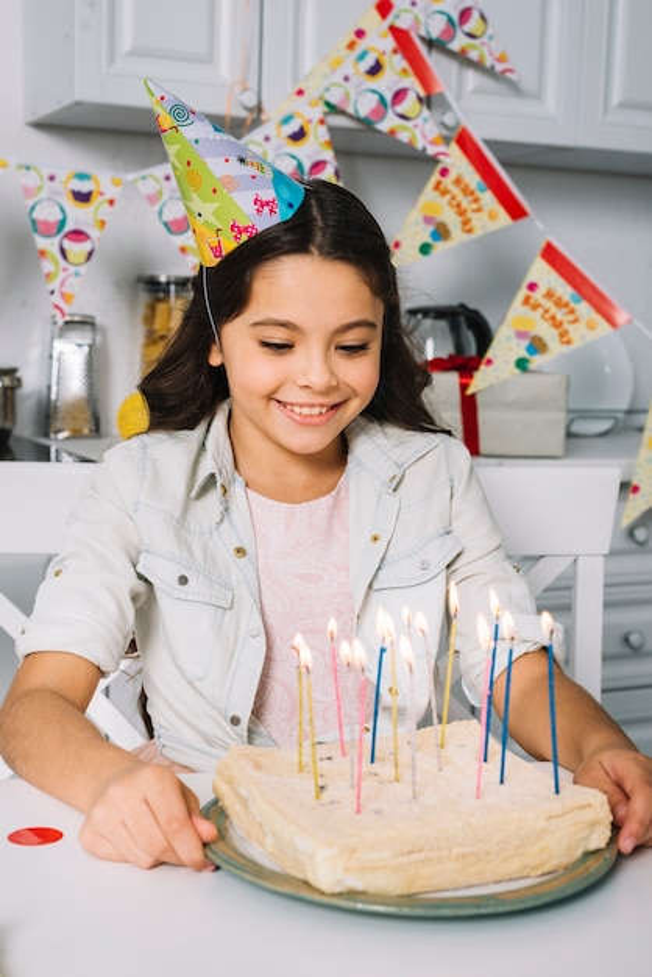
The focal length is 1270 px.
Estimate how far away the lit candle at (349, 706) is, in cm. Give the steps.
Opposite edges: (343, 639), (353, 788)
Real size ≈ 9.3 cm
Apparent size = √((353 - 343)² + (788 - 639)²) = 149 px
Depth = focal length · real size / apparent size = 1270 · 9.3 / 149 = 79.3 cm
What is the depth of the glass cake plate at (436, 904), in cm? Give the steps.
Opposite edges: (207, 850), (593, 886)
Real size ≈ 21.5 cm
Apparent size = √((593 - 207)² + (886 - 850)²) = 388 px
Depth = focal length · real size / apparent size = 1270 · 21.5 / 388 = 70.4 cm
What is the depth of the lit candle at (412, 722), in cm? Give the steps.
Opposite edges: (403, 634), (416, 799)
Real size ≈ 10.5 cm
Apparent size = √((416 - 403)² + (799 - 634)²) = 166 px
Depth = focal length · real size / apparent size = 1270 · 10.5 / 166 = 80.3 cm
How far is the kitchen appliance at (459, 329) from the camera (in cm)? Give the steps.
Opposite edges: (407, 330), (492, 331)
Real size ≈ 17.9 cm
Apparent size = √((492 - 407)² + (331 - 330)²) = 85 px
Depth = focal length · real size / apparent size = 1270 · 17.9 / 85 = 267.4 cm
